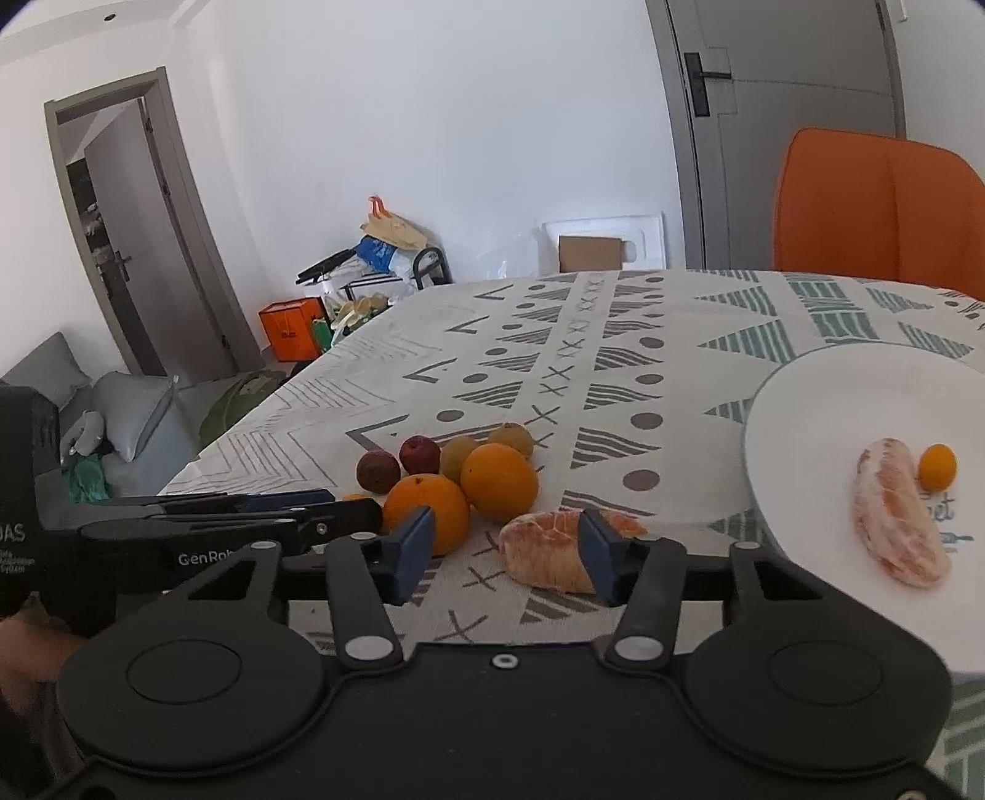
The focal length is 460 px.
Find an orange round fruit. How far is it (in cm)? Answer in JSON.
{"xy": [439, 493], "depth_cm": 21.0}
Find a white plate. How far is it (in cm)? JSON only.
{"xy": [832, 401], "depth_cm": 20.3}
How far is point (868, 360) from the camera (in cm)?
20.4
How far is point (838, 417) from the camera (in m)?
0.199
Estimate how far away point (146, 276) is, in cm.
225.8
